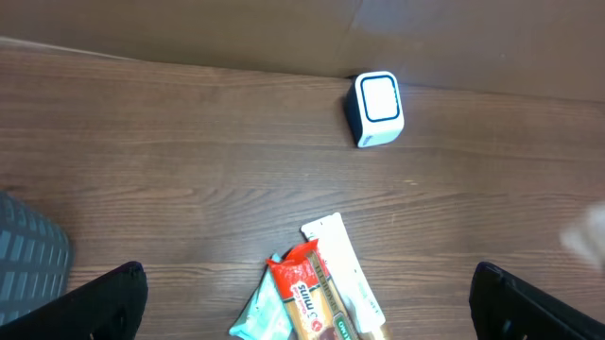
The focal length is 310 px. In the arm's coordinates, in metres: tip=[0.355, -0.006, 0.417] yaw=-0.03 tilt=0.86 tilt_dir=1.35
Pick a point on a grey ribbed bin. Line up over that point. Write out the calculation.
Grey ribbed bin: pixel (34, 242)
Going straight down, the gripper lands at: (243, 290)
Error right in the image ≈ -0.248 m
Error up in the image ≈ 0.047 m
Image right, in the arm's axes = (cos(yaw), sin(yaw)) = (cos(-0.03), sin(-0.03)) = (1.000, -0.030)
Image up, in the arm's axes = (-sin(yaw), cos(yaw)) = (0.030, 1.000)
Move = error right × image right + error up × image up = -0.248 × (1.000, -0.030) + 0.047 × (0.030, 1.000) = (-0.247, 0.054) m
Goal = tip + move = (0.355, -0.006) + (-0.247, 0.054) = (0.108, 0.048) m
Distance to move = √((-0.247)² + 0.054²) = 0.253 m
Lined up before moving (within 0.02 m)? 0.253 ≥ 0.02, so no
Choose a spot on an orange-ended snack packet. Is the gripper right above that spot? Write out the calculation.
Orange-ended snack packet: pixel (314, 305)
Going straight down, the gripper lands at: (243, 290)
Error right in the image ≈ 0.103 m
Error up in the image ≈ -0.019 m
Image right, in the arm's axes = (cos(yaw), sin(yaw)) = (cos(-0.03), sin(-0.03)) = (1.000, -0.030)
Image up, in the arm's axes = (-sin(yaw), cos(yaw)) = (0.030, 1.000)
Move = error right × image right + error up × image up = 0.103 × (1.000, -0.030) + (-0.019) × (0.030, 1.000) = (0.102, -0.022) m
Goal = tip + move = (0.355, -0.006) + (0.102, -0.022) = (0.457, -0.028) m
Distance to move = √(0.102² + (-0.022)²) = 0.104 m
Lined up (within 0.02 m)? 0.104 ≥ 0.02, so no
